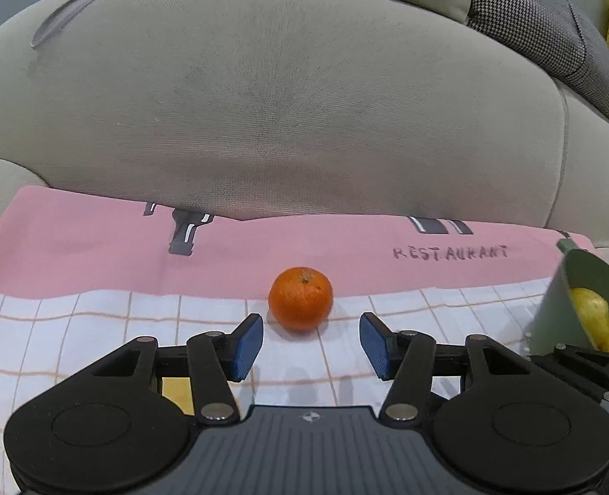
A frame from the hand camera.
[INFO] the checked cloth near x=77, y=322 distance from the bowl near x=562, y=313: 34.2 centimetres.
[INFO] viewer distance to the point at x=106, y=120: 26.5 centimetres.
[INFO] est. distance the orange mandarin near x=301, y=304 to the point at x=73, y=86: 33.4 centimetres.
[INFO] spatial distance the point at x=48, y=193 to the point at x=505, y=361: 40.0 centimetres.
